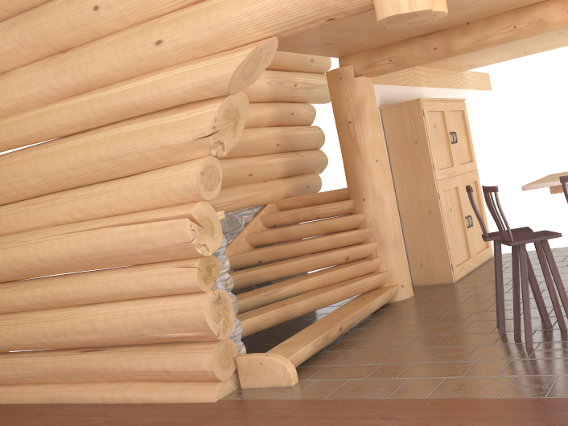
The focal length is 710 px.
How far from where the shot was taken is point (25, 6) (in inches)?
266

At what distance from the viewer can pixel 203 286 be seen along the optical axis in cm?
592

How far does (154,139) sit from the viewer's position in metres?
6.02

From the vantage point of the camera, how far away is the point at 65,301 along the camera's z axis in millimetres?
6790

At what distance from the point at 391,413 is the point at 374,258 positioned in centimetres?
385

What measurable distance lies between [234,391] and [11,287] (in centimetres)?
264

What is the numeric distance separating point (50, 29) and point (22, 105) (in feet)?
2.72

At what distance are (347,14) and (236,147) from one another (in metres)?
3.74

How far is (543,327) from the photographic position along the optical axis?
6149 mm

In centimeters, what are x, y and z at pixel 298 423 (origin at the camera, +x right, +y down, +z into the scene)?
(11, 145, 497)

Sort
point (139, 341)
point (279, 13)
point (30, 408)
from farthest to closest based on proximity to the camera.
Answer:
1. point (30, 408)
2. point (139, 341)
3. point (279, 13)

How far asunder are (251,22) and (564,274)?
5067mm

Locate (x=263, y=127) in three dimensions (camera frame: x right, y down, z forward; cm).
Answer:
(-27, -112, 930)

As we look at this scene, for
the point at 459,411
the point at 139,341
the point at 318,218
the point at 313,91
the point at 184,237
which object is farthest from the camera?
the point at 313,91

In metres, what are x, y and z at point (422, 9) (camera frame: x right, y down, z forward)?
(0.91, -1.34, 4.58)

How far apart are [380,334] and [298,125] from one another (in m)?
3.95

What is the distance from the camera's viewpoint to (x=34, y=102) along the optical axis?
672cm

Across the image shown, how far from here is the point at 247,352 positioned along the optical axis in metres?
7.46

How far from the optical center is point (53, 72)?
6453 millimetres

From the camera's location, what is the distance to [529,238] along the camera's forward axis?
18.4ft

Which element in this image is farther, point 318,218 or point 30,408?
point 318,218

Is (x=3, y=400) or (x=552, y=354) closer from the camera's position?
(x=552, y=354)

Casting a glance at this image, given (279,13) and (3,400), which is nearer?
(279,13)
